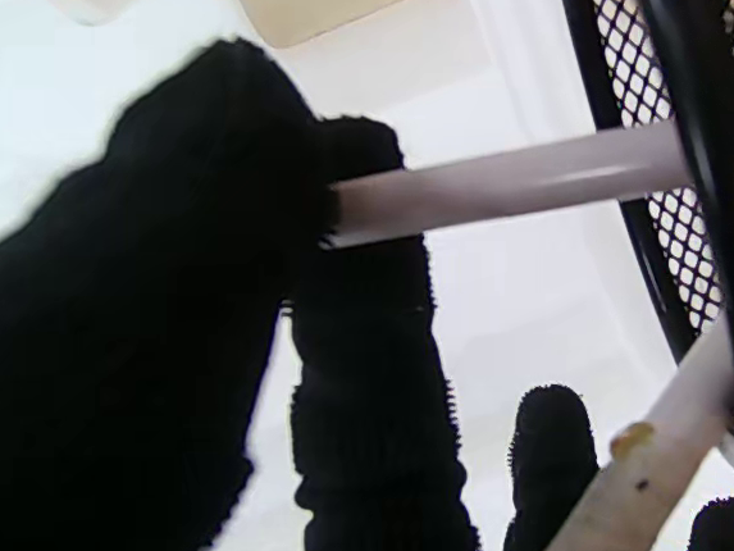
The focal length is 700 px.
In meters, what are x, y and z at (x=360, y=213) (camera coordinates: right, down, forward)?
(0.000, -0.007, 0.081)

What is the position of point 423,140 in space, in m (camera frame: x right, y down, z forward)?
(0.036, -0.081, 0.431)

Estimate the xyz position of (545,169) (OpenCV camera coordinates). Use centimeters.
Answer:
(1.8, -1.1, 6.9)

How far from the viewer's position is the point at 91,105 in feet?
1.44

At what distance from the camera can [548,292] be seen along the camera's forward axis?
43.2cm

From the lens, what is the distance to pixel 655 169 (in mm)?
64

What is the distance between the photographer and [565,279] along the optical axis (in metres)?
0.43

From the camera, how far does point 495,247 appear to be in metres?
0.44

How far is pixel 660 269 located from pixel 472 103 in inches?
12.10

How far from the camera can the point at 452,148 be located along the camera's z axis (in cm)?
42.9

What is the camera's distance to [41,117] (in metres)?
0.44

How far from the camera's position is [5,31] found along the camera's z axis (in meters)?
0.43

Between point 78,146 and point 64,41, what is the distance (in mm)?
54

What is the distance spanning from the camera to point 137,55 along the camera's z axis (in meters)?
0.43
